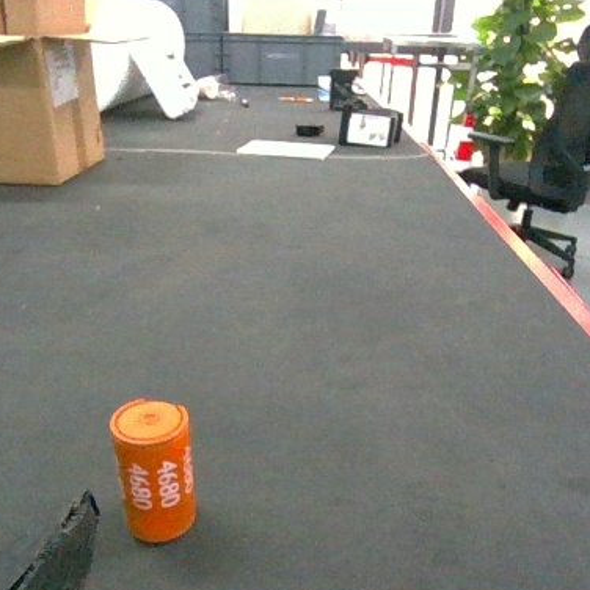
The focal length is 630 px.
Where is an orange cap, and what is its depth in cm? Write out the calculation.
Pixel: (152, 471)
Endpoints: (145, 399), (169, 541)
Size in pixels = √((169 - 145)² + (541 - 399)²) = 144 px
Real size ≈ 9.1 cm
Depth = focal length · real size / size in pixels = 630 · 9.1 / 144 = 39.8 cm
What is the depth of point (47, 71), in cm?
108.3
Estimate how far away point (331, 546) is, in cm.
40.0
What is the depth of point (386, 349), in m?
0.641
